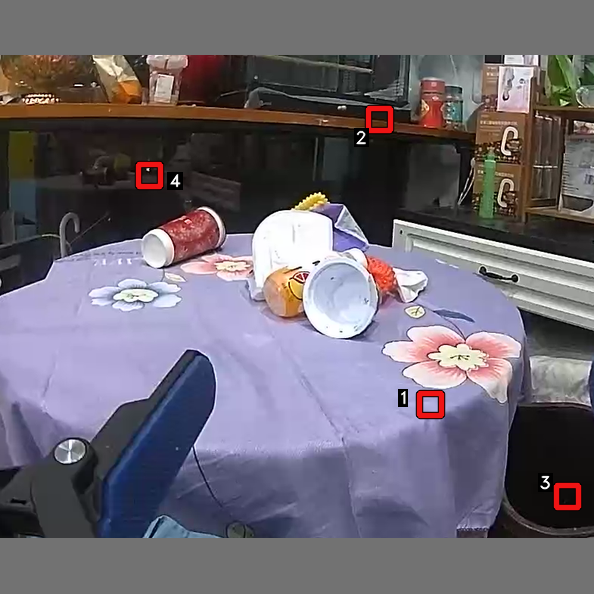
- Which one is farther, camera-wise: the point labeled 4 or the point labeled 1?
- the point labeled 4
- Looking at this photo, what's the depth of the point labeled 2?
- approx. 1364 mm
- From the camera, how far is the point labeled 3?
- approx. 659 mm
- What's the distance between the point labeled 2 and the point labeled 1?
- approx. 1179 mm
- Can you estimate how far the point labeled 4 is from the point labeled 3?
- approx. 1904 mm
